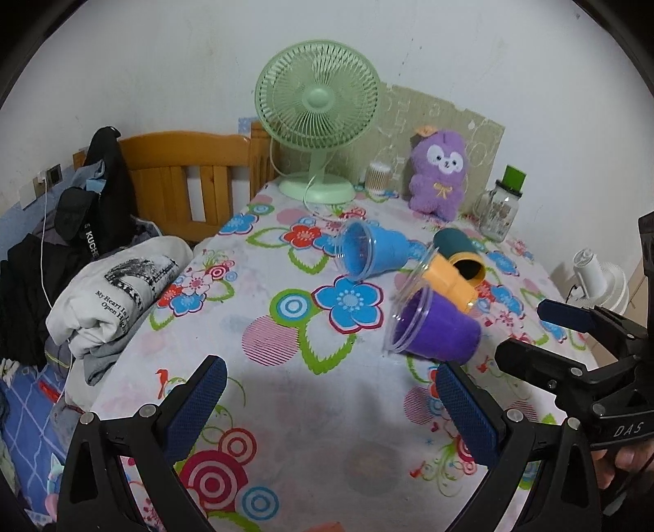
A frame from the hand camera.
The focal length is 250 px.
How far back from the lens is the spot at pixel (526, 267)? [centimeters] 44.5 centimeters.
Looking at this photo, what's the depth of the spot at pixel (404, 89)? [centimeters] 44.2 centimeters.
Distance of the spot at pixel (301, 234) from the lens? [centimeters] 39.2 centimeters.
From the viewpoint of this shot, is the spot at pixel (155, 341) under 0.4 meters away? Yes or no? Yes.
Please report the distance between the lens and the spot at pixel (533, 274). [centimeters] 42.9 centimeters.
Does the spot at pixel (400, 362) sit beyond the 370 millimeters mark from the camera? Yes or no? No.
